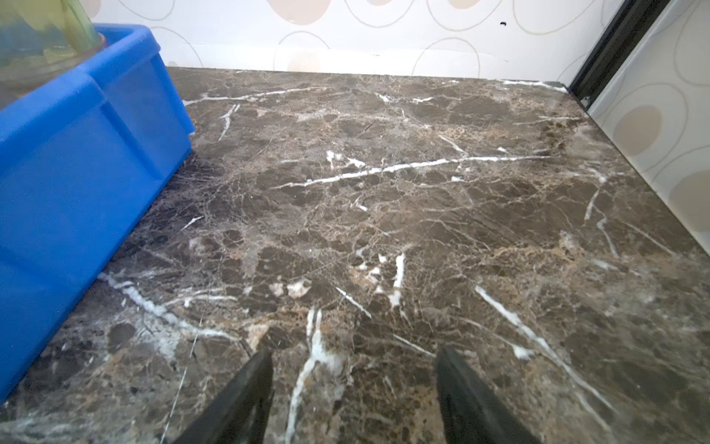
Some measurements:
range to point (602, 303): 6.6 in.
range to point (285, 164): 9.8 in.
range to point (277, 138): 10.8 in.
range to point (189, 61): 16.2 in.
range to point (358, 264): 7.3 in.
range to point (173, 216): 8.2 in.
